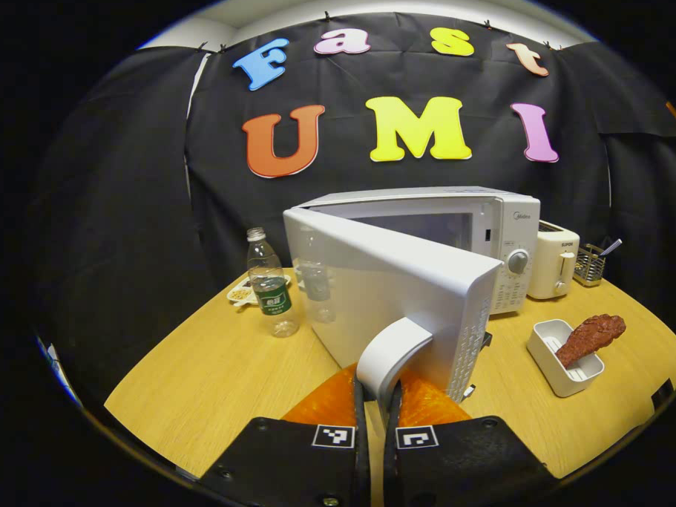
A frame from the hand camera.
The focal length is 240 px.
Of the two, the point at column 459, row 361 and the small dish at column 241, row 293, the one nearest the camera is the point at column 459, row 361.
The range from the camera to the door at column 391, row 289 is 12.4 centimetres.
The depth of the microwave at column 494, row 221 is 29.2 centimetres.
